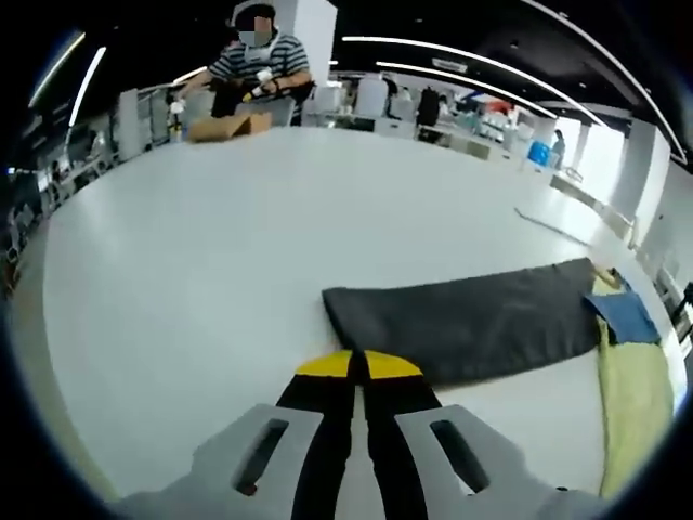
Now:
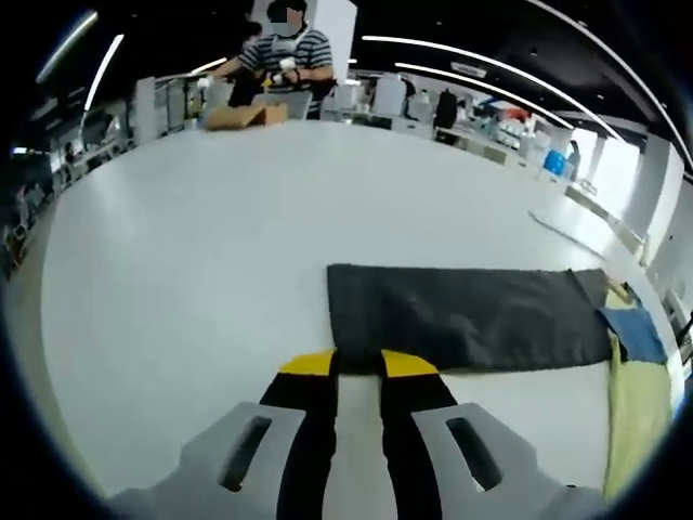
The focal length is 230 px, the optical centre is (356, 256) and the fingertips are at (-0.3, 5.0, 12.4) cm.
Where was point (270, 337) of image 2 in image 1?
[270, 349]
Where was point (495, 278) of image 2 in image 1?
[486, 284]
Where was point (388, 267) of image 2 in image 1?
[385, 288]
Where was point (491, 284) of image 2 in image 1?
[483, 290]
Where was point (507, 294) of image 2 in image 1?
[499, 298]
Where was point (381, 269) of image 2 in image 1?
[379, 290]
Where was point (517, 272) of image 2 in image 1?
[506, 274]
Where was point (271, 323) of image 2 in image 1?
[270, 335]
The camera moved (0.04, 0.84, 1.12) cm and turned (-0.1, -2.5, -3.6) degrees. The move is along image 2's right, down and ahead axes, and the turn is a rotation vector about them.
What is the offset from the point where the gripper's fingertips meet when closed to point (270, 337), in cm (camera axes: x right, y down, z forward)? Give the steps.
Same point in image 1: (270, 349)
Lens distortion: too large to triangulate
Depth by eye ≈ 14.3 cm
Right of the camera ≈ -5.9 cm
Down from the camera ≈ 5.6 cm
From the fingertips = (right, down, depth) − fingertips = (-5.9, 5.6, 14.3) − (-0.3, 5.0, 12.4) = (-5.6, 0.6, 1.9) cm
Between the fingers? no
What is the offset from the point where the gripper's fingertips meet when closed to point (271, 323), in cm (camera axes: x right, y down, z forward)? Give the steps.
Same point in image 1: (270, 335)
Lens distortion: small
With the camera's turn undone = (270, 335) rotated by (0.1, 2.5, 3.6) degrees = (277, 328)
Disparity in x = 277 − 271 = 6 px, too small to triangulate
Depth by eye ≈ 15.3 cm
Right of the camera ≈ -6.1 cm
Down from the camera ≈ 4.9 cm
From the fingertips = (right, down, depth) − fingertips = (-6.1, 4.9, 15.3) − (-0.3, 5.0, 12.4) = (-5.8, -0.1, 2.9) cm
Between the fingers? no
